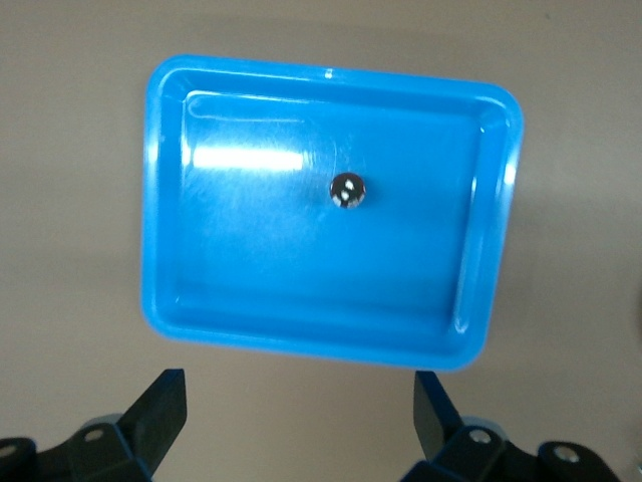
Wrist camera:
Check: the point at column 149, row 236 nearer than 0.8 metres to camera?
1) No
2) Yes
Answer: 2) Yes
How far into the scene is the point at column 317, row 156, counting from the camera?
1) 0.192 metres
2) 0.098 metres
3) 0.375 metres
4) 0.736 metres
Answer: 3) 0.375 metres
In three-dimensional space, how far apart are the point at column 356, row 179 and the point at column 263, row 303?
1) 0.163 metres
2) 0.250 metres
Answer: 1) 0.163 metres
